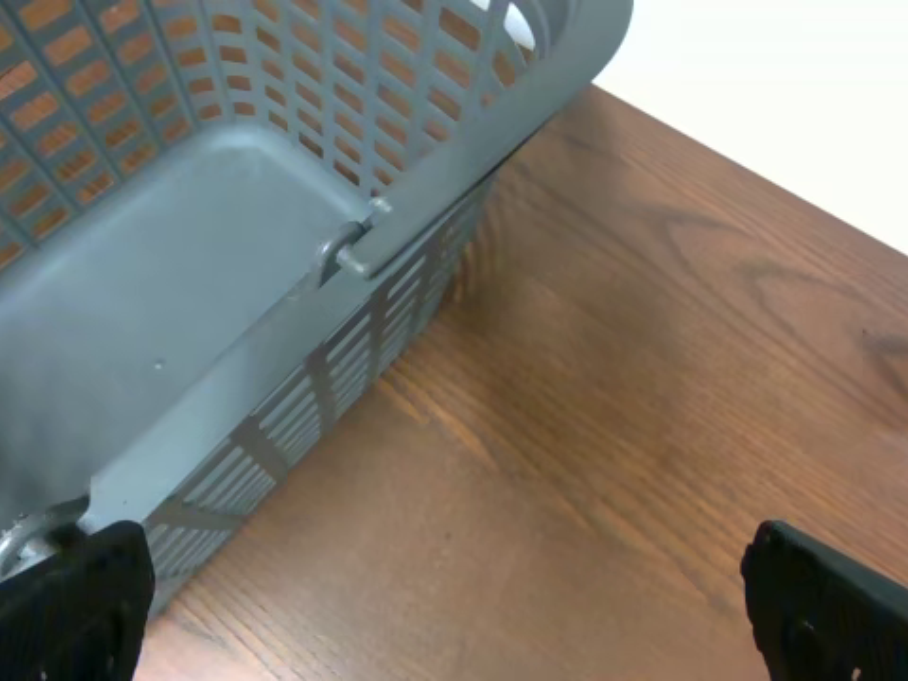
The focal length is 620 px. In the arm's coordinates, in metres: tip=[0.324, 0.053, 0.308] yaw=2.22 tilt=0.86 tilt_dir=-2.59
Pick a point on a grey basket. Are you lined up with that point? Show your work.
Grey basket: at (163, 186)
Going straight down, the gripper lands at: (383, 591)
Gap right in the image ~ -0.175 m
Gap up in the image ~ 0.276 m
Image right, in the arm's axes = (cos(yaw), sin(yaw)) = (cos(2.22), sin(2.22)) = (-0.605, 0.797)
Image up, in the arm's axes = (-sin(yaw), cos(yaw)) = (-0.797, -0.605)
Move = gap right * image right + gap up * image up = -0.175 * (-0.605, 0.797) + 0.276 * (-0.797, -0.605) = (-0.114, -0.306) m
Target = tip + move = (0.324, 0.053) + (-0.114, -0.306) = (0.210, -0.253) m
Distance to move = sqrt((-0.114)**2 + (-0.306)**2) = 0.327 m
Lined up (within 0.02 m)? 0.327 >= 0.02, so no
